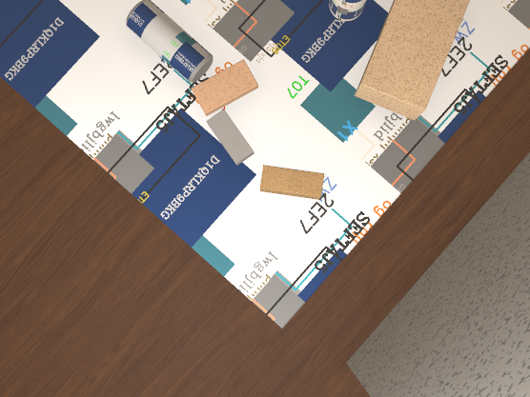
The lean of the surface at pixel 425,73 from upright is 90 degrees.
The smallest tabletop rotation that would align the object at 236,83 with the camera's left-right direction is 29 degrees.
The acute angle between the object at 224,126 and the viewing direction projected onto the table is 31 degrees.
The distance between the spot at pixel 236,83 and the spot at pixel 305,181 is 18.5 centimetres.
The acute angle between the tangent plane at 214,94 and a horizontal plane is 0 degrees.
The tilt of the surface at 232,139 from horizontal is 0 degrees.
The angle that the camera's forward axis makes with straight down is 4 degrees.
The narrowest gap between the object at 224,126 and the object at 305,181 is 2.7 centimetres.
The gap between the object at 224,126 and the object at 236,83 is 0.8 centimetres.
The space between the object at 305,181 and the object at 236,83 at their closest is 11.3 centimetres.
